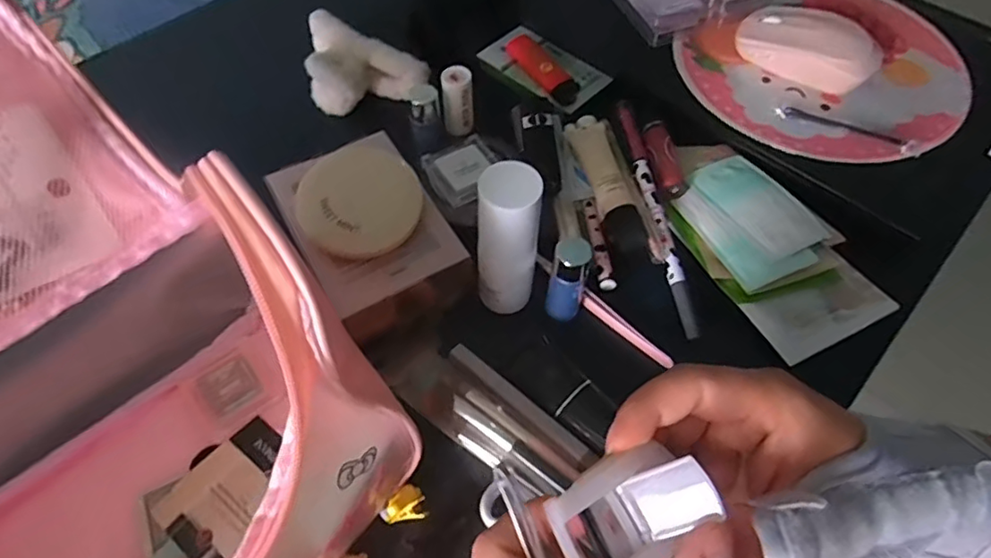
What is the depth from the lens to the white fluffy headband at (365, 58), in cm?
45.1
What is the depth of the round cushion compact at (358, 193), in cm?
34.3
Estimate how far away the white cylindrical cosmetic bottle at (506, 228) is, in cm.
31.4
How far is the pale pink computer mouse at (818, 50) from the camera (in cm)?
42.6
